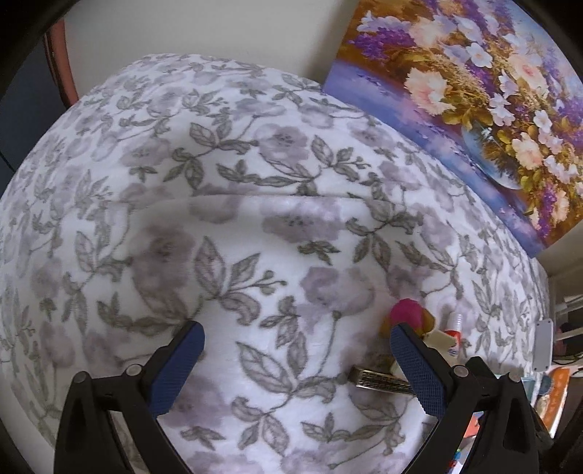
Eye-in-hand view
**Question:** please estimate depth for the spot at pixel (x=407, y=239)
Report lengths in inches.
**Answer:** Estimated at 8.9 inches.

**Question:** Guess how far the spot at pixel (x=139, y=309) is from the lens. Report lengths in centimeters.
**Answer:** 15.1 centimeters or so.

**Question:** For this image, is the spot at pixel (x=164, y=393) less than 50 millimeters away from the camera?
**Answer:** no

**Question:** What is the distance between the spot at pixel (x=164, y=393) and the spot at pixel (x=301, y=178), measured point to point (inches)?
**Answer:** Best guess: 8.5 inches.

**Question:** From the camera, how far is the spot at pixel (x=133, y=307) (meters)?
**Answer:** It's about 0.150 meters away.

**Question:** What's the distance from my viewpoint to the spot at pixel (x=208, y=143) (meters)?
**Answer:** Close to 0.219 meters.

